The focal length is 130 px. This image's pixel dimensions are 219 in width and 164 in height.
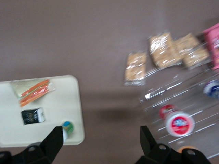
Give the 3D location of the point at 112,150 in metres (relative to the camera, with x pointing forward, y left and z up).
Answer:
(0.499, -0.007, -0.262)

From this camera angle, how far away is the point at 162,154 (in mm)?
87

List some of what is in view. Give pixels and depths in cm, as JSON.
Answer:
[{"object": "red-lidded bottle", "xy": [179, 123], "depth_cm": 29.3}, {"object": "tray", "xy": [51, 102], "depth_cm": 50.4}]

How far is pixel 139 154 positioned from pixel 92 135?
190 mm

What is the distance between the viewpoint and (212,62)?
1.262 ft

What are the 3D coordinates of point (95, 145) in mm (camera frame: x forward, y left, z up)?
(504, 58, -243)

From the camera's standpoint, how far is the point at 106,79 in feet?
1.55

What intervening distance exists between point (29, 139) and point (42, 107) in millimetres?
151

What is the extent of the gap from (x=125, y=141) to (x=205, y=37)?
0.43 meters

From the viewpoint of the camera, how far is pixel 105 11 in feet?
1.47

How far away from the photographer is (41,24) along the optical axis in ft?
1.57

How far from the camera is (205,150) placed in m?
0.46

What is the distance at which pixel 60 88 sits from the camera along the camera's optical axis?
49.4 cm

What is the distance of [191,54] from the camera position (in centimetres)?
39.1

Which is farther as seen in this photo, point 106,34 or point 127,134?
point 127,134

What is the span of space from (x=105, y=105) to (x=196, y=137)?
0.34 m

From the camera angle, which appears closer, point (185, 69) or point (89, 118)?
point (185, 69)

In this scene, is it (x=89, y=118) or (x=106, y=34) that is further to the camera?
(x=89, y=118)
